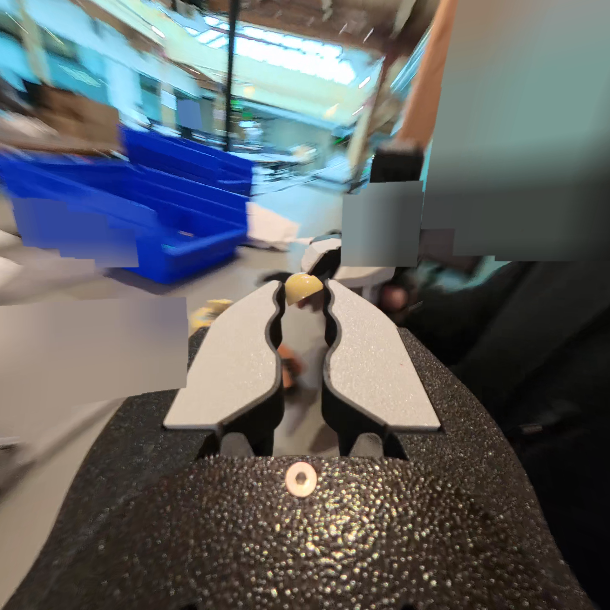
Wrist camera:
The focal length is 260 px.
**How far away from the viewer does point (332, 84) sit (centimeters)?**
489.4cm

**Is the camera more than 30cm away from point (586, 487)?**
no

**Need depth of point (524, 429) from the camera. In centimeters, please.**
18.5cm

